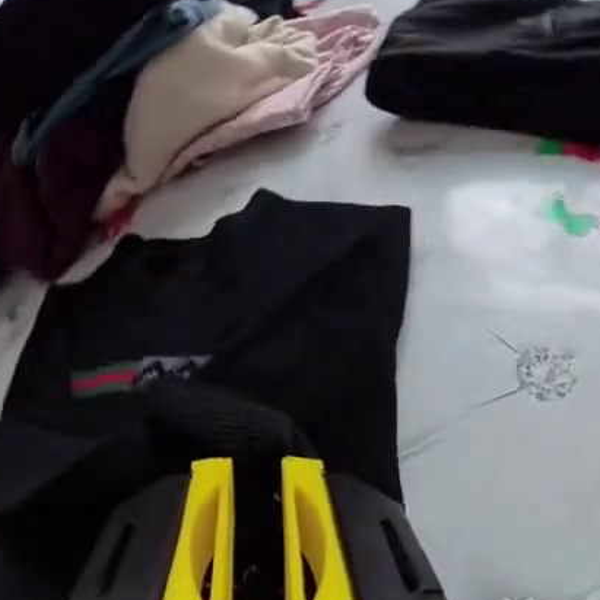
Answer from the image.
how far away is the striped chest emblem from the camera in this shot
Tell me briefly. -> The camera is 408 millimetres from the striped chest emblem.
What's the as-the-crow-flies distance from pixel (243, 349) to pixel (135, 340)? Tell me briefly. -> About 155 millimetres.
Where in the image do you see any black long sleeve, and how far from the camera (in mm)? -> (266, 297), 370 millimetres
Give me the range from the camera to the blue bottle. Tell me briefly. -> This photo doesn't show any blue bottle.
